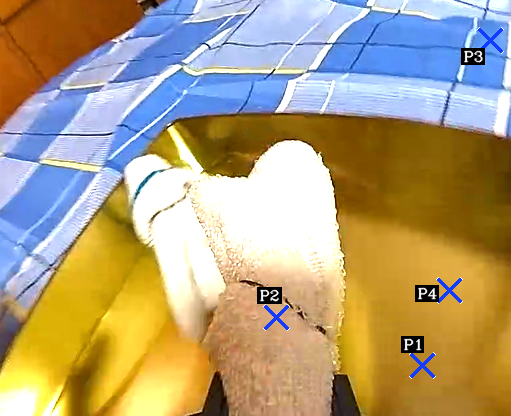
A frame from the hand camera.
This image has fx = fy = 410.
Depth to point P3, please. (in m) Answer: Point P3 sits about 0.301 m away.
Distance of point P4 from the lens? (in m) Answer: I'd say 0.183 m.
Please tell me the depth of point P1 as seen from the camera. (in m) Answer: It's about 0.166 m away.
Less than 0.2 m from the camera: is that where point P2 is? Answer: Yes.
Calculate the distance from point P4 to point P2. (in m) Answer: Roughly 0.117 m.
